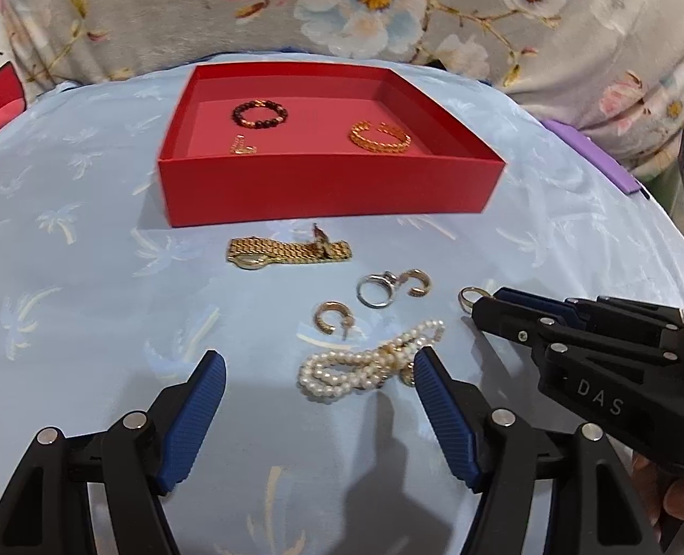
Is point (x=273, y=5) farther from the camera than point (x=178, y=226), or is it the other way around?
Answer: point (x=273, y=5)
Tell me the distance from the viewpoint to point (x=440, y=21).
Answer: 17.3 inches
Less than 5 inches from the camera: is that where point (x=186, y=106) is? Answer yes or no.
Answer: no
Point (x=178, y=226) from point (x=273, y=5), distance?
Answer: 17.1 inches
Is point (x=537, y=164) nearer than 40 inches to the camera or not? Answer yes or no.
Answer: yes
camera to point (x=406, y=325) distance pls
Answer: 6.6 inches
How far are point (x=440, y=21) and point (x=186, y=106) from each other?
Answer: 18.8 inches
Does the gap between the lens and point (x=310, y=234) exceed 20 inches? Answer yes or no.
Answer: no
